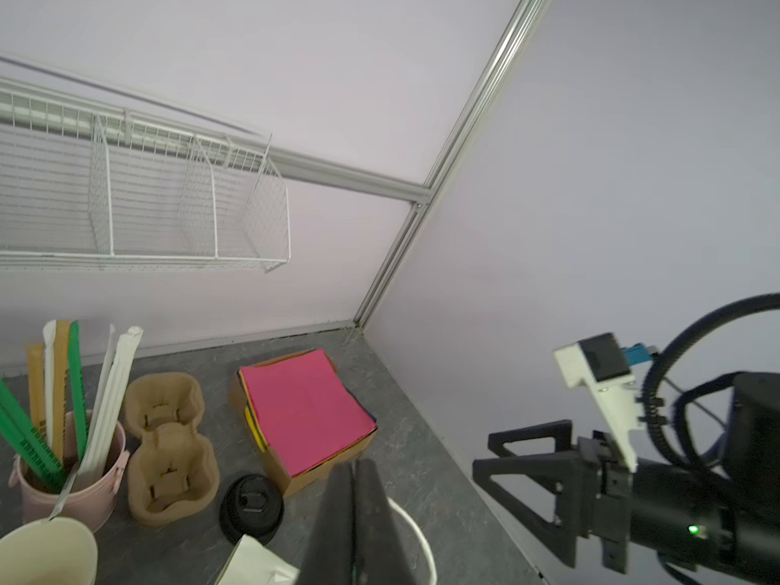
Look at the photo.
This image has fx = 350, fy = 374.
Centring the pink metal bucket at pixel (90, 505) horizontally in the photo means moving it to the right.
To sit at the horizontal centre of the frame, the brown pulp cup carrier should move right.
